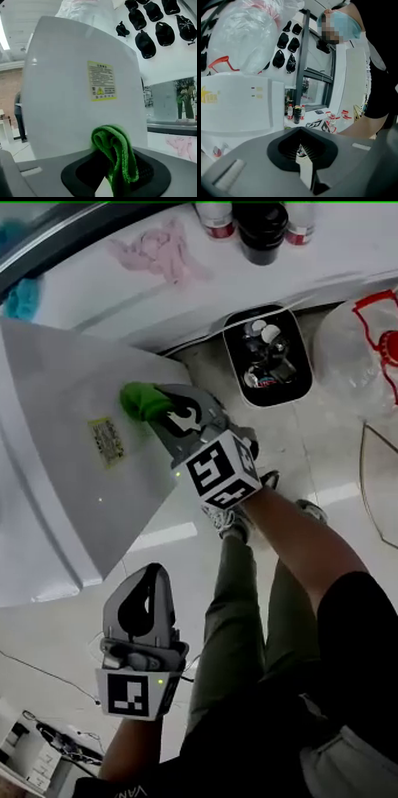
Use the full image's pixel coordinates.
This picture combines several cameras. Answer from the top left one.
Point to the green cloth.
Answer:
[114, 156]

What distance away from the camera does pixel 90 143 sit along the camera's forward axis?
0.11 m

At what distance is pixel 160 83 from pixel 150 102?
0.658 feet

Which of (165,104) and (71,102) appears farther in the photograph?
(165,104)

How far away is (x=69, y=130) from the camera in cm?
9.6

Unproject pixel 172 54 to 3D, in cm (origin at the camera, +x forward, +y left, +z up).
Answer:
(36.6, -49.3, 33.6)

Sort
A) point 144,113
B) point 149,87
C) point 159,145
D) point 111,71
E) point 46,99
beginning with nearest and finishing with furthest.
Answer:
point 46,99 < point 111,71 < point 144,113 < point 159,145 < point 149,87

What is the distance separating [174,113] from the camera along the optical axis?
427 millimetres

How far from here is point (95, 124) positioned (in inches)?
4.61

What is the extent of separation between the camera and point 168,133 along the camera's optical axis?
1.182 feet

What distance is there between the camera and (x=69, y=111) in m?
0.10

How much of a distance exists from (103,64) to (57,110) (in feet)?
0.35

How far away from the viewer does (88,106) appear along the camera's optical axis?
116 millimetres

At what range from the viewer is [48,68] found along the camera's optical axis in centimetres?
9.3

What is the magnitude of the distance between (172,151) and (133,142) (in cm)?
30.9

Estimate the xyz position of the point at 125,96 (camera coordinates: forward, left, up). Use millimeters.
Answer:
(167, -60, 6)

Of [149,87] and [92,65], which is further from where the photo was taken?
[149,87]

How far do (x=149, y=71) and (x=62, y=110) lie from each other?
0.68 meters
